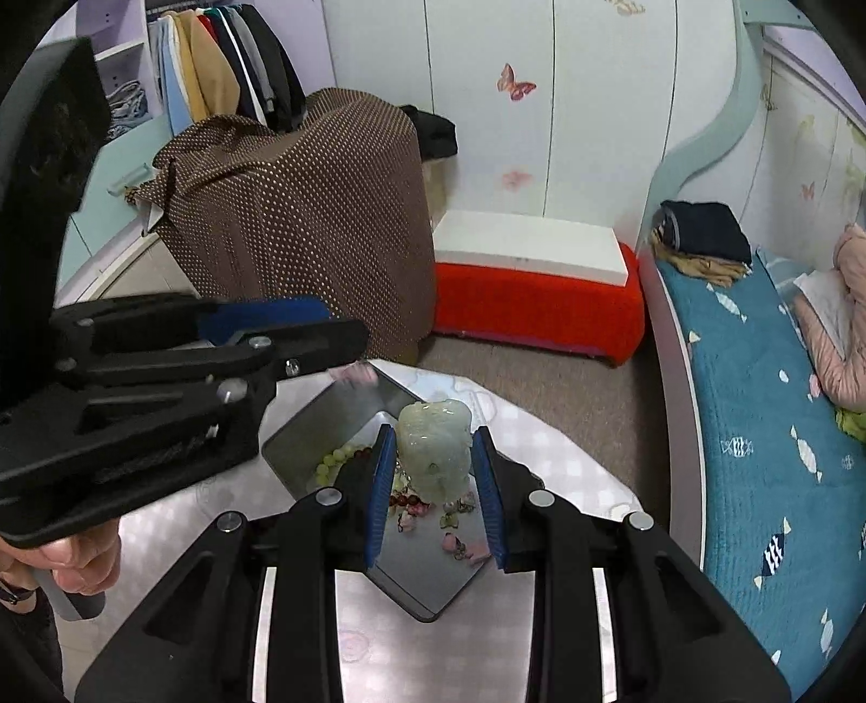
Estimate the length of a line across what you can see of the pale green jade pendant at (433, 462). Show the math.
Physical size ≈ 4.1 cm
Edges: (432, 401), (435, 504)
Apparent size = √((435 - 432)² + (504 - 401)²) = 103 px
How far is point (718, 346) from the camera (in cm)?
59.6
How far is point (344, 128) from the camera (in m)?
0.551
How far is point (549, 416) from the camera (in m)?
1.019
